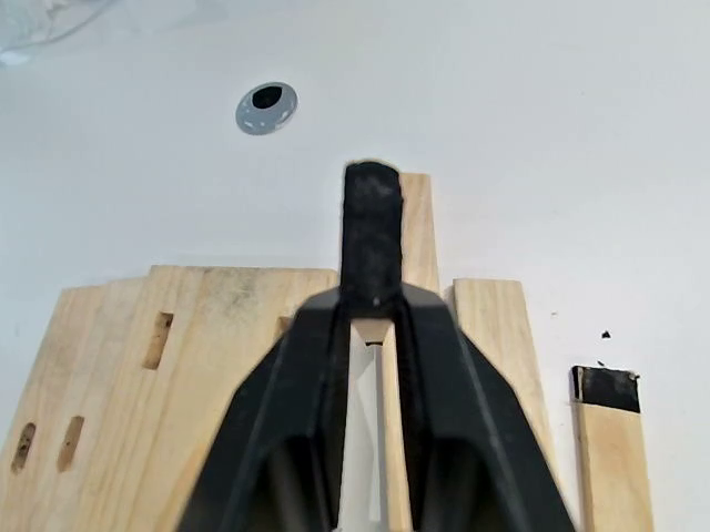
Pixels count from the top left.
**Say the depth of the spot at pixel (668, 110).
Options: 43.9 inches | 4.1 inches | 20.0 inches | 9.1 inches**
9.1 inches

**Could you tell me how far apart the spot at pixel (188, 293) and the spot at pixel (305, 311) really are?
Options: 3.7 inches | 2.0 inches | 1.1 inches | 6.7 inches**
6.7 inches

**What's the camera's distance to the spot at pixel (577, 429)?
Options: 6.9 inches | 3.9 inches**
6.9 inches

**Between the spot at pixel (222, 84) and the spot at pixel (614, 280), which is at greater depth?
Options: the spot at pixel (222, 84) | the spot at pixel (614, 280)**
the spot at pixel (222, 84)

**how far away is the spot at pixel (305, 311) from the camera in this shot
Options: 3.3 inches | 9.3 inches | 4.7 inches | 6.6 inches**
3.3 inches

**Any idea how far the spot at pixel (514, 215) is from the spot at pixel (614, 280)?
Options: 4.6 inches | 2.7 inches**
2.7 inches

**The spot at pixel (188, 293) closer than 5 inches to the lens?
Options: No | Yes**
No

